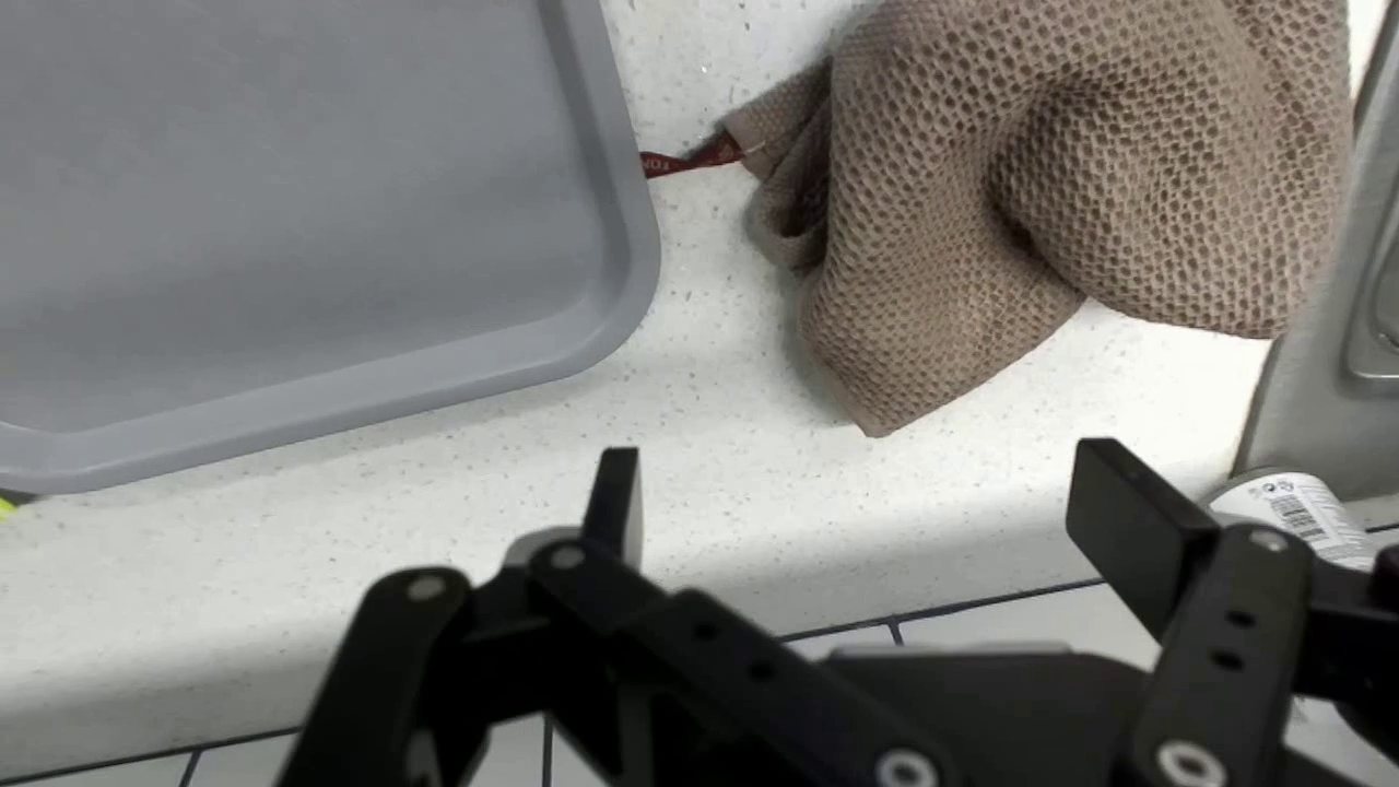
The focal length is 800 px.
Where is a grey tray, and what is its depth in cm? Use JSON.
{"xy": [436, 219], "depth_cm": 29.6}
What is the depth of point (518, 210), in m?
0.298
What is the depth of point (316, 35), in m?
0.256
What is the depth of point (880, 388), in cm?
32.2
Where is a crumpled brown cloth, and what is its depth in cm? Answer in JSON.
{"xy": [940, 219], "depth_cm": 29.3}
